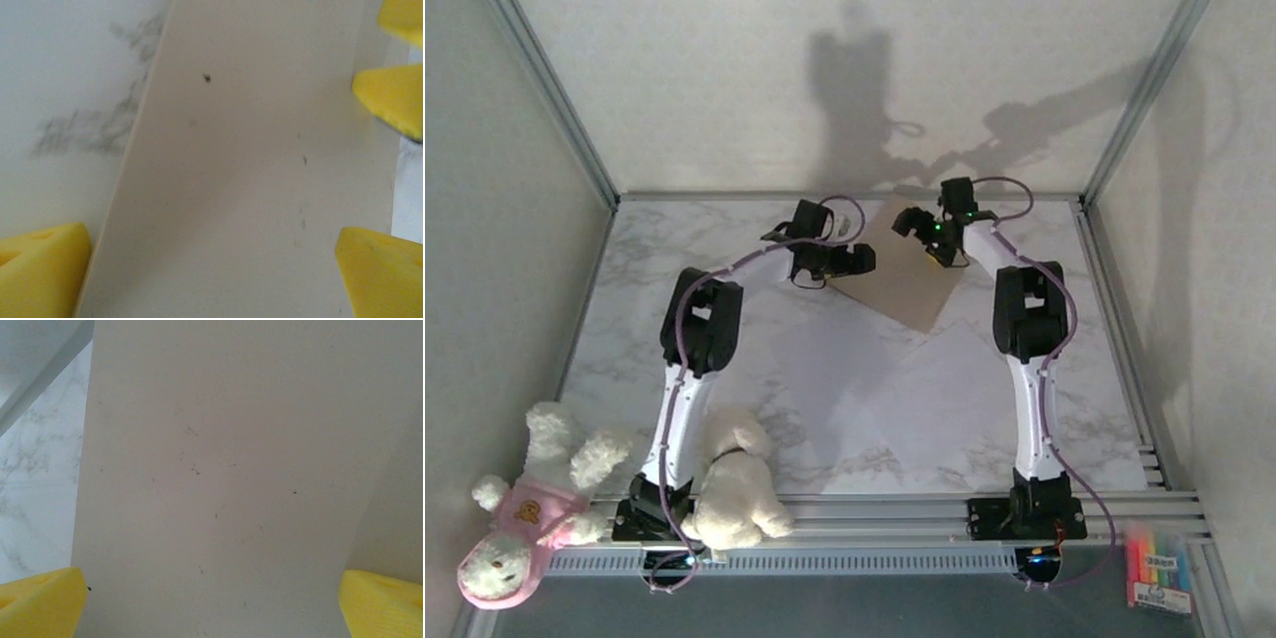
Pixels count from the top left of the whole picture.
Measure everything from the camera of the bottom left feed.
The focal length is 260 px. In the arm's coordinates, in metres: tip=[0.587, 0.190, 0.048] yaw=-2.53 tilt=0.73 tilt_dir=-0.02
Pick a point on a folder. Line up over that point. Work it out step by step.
Folder: pixel (218, 485)
Where the gripper would land: (245, 563)
Gap right in the image ≈ -0.013 m
Gap up in the image ≈ 0.034 m
Image right, in the arm's axes = (cos(yaw), sin(yaw)) = (cos(-2.53), sin(-2.53)) = (-0.819, -0.574)
Image up, in the arm's axes = (-sin(yaw), cos(yaw)) = (0.574, -0.819)
Move = gap right · image right + gap up · image up = -0.013 · (-0.819, -0.574) + 0.034 · (0.574, -0.819) = (0.030, -0.020) m
New position = tip + move = (0.587, 0.190) + (0.030, -0.020) = (0.617, 0.170) m
Length of the move = √(0.030² + (-0.020)²) = 0.036 m
Lined up to begin with (within 0.02 m)? 0.036 ≥ 0.02, so no
